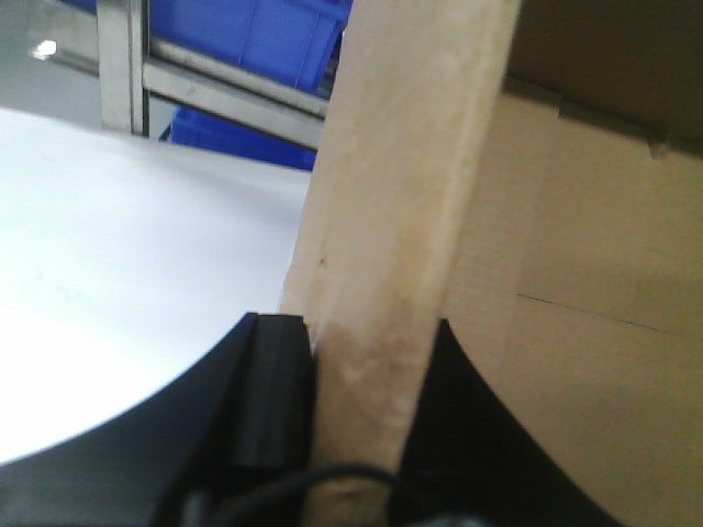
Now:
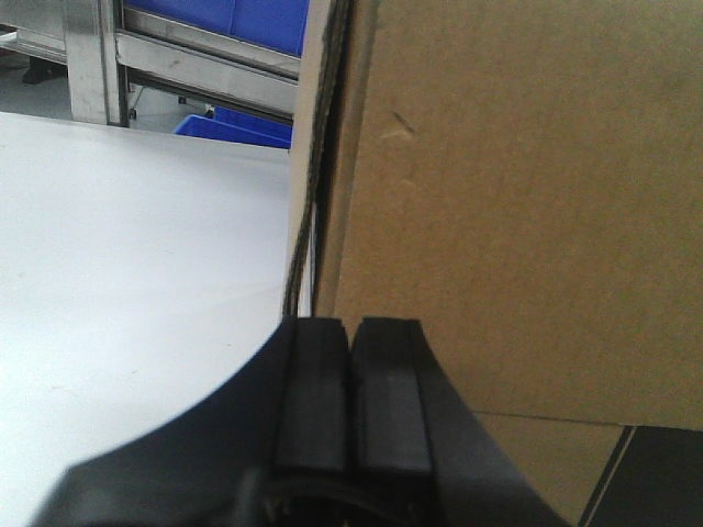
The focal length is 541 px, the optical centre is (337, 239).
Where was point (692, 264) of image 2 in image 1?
hidden
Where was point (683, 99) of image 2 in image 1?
hidden
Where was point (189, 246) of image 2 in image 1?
[202, 272]
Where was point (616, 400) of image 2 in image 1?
hidden
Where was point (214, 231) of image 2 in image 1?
[221, 257]
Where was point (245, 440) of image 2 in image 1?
on the gripper
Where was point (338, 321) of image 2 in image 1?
on the gripper
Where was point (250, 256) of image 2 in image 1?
[247, 282]
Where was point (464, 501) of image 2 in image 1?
on the gripper
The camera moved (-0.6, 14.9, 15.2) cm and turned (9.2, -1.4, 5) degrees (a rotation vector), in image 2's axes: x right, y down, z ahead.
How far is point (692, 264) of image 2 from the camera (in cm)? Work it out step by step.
Match in image 1: hidden, so can't triangulate
Estimated depth ≈ 15.8 cm
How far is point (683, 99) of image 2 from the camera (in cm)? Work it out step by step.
Match in image 1: hidden, so can't triangulate
Estimated depth ≈ 13.9 cm
